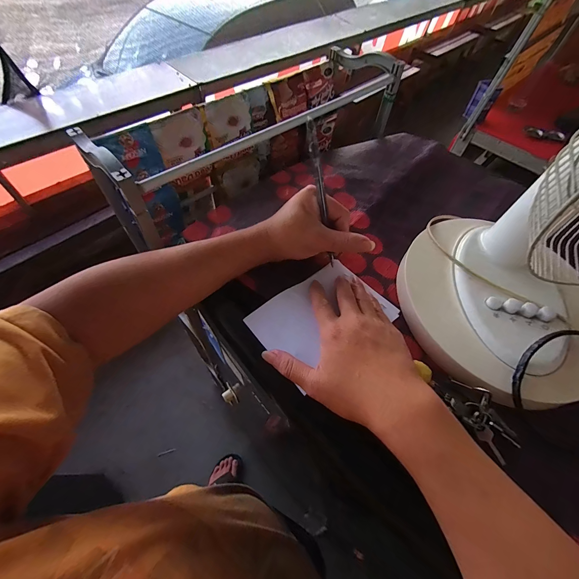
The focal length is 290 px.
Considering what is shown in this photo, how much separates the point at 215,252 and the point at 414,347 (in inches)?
9.72

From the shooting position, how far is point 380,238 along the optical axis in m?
0.413

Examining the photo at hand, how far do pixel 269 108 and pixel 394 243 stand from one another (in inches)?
13.14

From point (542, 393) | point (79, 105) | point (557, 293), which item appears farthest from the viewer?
point (79, 105)

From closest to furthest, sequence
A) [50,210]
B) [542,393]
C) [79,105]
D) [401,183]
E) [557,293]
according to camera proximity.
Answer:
[542,393] → [557,293] → [401,183] → [50,210] → [79,105]

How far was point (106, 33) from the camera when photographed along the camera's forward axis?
5.484 feet

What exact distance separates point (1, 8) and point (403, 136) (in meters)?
1.906

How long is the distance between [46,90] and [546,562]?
2473 mm

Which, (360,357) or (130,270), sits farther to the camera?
(130,270)

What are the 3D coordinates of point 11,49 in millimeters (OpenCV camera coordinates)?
(-1364, -1178, 1407)

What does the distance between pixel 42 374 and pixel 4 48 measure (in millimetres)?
2069

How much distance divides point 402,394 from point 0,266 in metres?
1.916

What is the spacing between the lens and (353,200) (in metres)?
0.446

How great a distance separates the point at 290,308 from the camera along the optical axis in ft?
1.059

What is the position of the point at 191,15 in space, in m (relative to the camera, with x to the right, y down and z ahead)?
(-0.651, -1.814, 1.898)

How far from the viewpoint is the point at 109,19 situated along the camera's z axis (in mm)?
1682

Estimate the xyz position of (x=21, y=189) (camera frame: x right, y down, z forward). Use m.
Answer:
(-1.668, -0.621, 1.782)

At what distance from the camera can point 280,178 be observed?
484 millimetres

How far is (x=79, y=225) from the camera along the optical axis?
4.960 ft

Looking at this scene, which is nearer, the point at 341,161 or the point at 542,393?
the point at 542,393

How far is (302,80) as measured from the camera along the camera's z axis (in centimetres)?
53.0

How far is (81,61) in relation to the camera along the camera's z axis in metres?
1.667

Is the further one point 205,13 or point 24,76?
point 205,13
